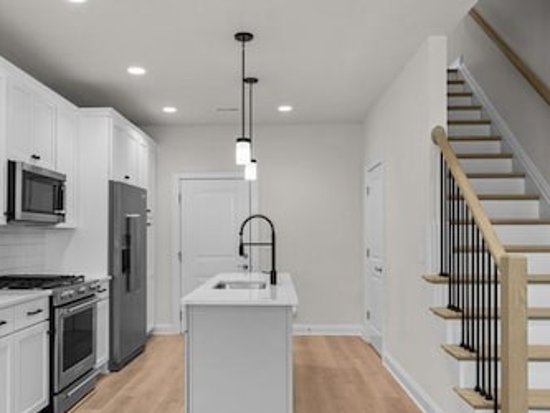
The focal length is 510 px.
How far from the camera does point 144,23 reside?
3.41 meters

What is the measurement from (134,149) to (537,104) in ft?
12.5

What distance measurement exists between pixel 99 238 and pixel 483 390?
3376 millimetres

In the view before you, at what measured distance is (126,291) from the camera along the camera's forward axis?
489cm

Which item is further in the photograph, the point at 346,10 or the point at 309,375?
the point at 309,375

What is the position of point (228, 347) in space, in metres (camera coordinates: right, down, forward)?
(-0.28, 0.86, 3.06)

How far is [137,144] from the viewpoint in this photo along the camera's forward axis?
560cm

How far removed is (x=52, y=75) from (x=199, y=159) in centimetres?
229

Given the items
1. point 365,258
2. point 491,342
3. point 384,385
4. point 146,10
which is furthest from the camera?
point 365,258

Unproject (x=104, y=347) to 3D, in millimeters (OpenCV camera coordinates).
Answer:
(-1535, 1275, 4493)

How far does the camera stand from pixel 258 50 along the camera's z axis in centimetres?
392

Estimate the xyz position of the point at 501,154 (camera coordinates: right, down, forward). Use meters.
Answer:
(1.96, -0.44, 4.54)

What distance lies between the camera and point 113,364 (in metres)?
4.59

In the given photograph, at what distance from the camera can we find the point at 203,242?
6420 millimetres

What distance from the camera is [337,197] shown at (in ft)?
21.2

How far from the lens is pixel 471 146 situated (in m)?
4.75

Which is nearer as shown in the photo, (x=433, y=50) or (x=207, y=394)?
(x=207, y=394)

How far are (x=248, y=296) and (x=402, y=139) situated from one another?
2123 millimetres

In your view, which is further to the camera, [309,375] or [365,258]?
[365,258]

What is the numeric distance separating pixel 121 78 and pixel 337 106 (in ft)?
7.66

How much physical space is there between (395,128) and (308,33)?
145 cm

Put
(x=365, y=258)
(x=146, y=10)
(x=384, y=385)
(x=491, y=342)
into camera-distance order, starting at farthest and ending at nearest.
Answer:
1. (x=365, y=258)
2. (x=384, y=385)
3. (x=146, y=10)
4. (x=491, y=342)

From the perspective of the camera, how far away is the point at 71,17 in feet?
10.8
